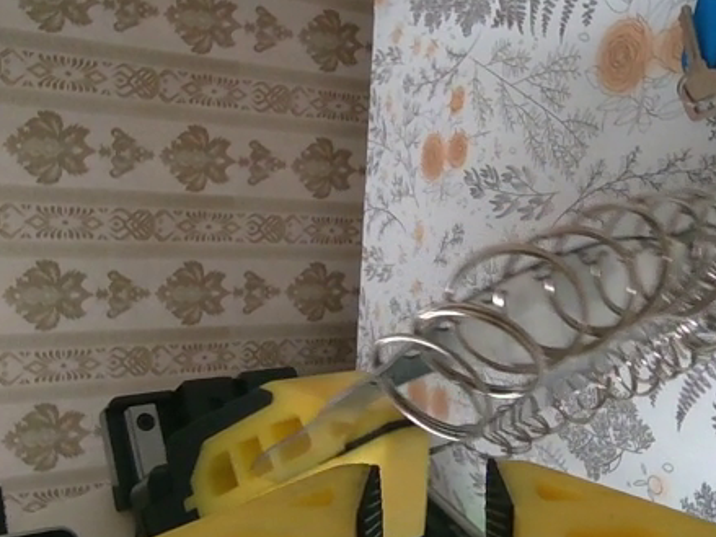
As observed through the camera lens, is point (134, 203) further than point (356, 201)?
No

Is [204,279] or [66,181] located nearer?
[66,181]

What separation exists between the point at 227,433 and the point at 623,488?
0.791ft

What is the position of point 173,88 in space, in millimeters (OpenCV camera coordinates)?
(-185, -182, 662)

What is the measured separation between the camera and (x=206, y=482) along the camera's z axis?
7.18 inches

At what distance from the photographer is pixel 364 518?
7.7cm

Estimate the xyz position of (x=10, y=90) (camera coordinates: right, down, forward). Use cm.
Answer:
(-31.8, -16.4, 61.3)

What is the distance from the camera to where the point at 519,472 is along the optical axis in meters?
0.082

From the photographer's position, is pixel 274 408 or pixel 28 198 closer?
pixel 274 408

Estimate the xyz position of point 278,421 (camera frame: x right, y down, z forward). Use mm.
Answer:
(-21, 41, 174)

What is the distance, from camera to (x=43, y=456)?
0.663 m

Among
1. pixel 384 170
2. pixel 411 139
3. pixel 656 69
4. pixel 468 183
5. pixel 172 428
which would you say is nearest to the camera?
pixel 172 428

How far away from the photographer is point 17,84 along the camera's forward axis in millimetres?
613

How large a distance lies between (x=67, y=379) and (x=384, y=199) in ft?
1.181

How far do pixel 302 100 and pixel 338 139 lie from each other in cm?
5.9

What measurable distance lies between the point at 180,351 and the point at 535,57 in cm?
48.1

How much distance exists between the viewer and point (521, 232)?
41.2 centimetres

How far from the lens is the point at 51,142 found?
0.630m

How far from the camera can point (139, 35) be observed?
2.112ft

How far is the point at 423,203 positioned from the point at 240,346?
29.2 cm

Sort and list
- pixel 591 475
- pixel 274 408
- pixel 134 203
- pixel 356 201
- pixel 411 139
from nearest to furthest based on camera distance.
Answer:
1. pixel 274 408
2. pixel 591 475
3. pixel 411 139
4. pixel 134 203
5. pixel 356 201

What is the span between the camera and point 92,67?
634mm

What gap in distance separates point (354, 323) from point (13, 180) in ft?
1.239
